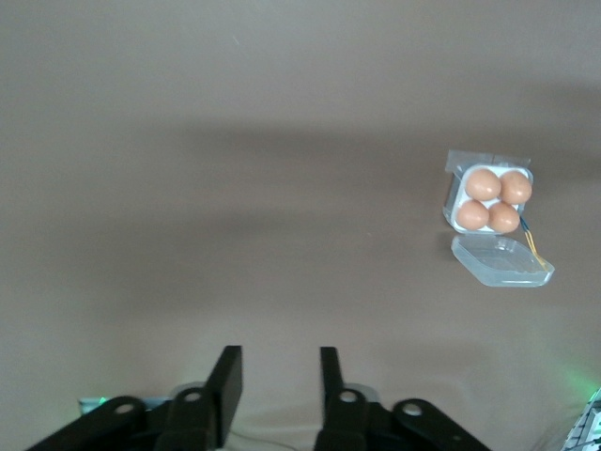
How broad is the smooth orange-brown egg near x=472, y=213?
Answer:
4.0 centimeters.
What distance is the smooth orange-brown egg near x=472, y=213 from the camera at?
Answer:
49.0 centimeters.
